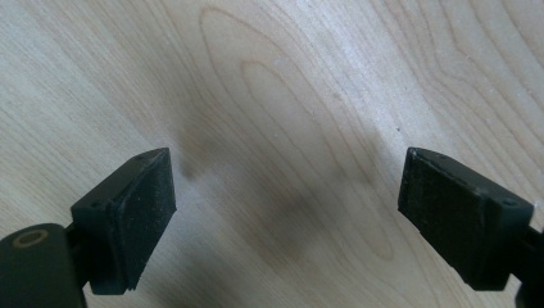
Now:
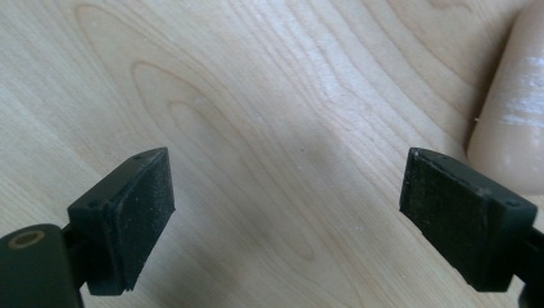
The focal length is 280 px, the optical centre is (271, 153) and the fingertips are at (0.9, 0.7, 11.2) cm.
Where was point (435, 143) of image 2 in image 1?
out of view
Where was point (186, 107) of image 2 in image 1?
[263, 68]
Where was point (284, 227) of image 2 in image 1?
[363, 221]
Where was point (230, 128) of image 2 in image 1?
[314, 98]
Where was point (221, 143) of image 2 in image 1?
[301, 115]
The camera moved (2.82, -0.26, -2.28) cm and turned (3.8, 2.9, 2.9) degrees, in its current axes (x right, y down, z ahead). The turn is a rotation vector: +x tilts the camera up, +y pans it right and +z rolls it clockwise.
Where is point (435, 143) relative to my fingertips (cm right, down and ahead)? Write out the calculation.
Match in image 1: out of view, so can't triangulate
Estimated depth ≈ 13.9 cm
Right of the camera = (x - centre x) · depth / focal length = (435 - 271) · 13.9 / 280 = 8.1 cm
Down from the camera = (y - centre y) · depth / focal length = (143 - 153) · 13.9 / 280 = -0.5 cm
Offset = (right, down, depth) - fingertips = (8.1, -0.5, 13.9) - (0.9, 0.7, 11.2) = (7.2, -1.2, 2.7) cm
Would closing now pinch that exact spot? no
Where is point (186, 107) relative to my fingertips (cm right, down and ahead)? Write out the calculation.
Match in image 1: (263, 68)
Lens distortion: small
With the camera's turn undone = (263, 68) rotated by (-3.8, -2.9, -2.9) degrees = (245, 89)
Parallax in x = 245 - 186 = 59 px
Pixels from centre = 245 - 271 = -26 px
Depth = (focal length · move right - pixels from centre · move ahead) / parallax = (280 · 2.82 - (-26) · (-2.28)) / 59 = (789.6 - 59.28) / 59 = 730.32 / 59 = 12.4 cm
Right of the camera = (x - centre x) · depth / focal length = (186 - 271) · 12.4 / 280 = -3.8 cm
Down from the camera = (y - centre y) · depth / focal length = (107 - 153) · 12.4 / 280 = -2.0 cm
Offset = (right, down, depth) - fingertips = (-3.8, -2.0, 12.4) - (0.9, 0.7, 11.2) = (-4.7, -2.7, 1.2) cm
Would closing now pinch that exact spot? no
